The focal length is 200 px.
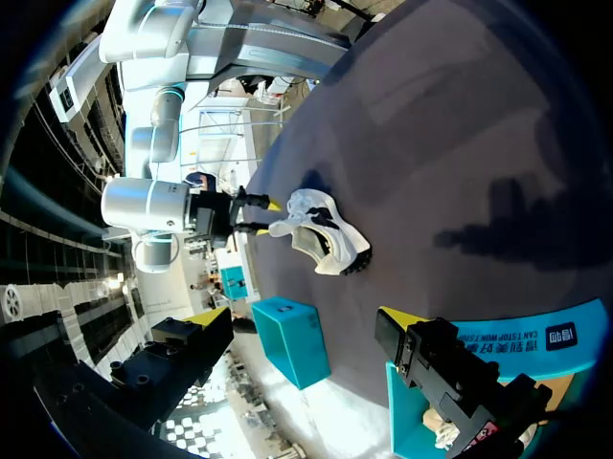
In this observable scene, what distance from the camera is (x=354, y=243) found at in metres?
0.433

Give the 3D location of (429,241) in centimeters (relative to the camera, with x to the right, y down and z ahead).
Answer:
(21.4, 1.3, 30.2)

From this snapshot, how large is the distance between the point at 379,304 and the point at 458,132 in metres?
0.380

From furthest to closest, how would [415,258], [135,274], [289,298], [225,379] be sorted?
[225,379] > [135,274] > [289,298] > [415,258]

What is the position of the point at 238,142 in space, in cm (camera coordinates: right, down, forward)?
(-119.3, -164.5, 325.9)

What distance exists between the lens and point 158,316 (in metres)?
5.283

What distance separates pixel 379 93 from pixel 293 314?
2.183 ft

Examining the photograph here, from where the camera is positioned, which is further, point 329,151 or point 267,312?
point 267,312

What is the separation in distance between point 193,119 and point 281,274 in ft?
11.146

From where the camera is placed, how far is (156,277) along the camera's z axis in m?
5.432

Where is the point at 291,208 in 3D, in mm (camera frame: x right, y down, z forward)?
(-36, -67, 541)

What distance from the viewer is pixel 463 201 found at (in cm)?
23.9

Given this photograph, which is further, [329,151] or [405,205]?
[329,151]

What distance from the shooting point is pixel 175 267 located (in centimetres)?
584.1

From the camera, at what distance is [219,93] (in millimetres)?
2379

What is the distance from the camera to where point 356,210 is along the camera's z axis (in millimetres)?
444

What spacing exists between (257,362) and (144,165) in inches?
257.24

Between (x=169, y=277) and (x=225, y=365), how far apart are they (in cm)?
437.3

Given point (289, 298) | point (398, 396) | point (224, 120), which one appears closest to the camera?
point (398, 396)

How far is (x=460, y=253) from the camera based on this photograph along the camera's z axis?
253mm

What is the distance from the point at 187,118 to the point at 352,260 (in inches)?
146.00

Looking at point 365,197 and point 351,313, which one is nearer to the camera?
point 365,197

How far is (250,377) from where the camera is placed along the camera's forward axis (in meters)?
6.734
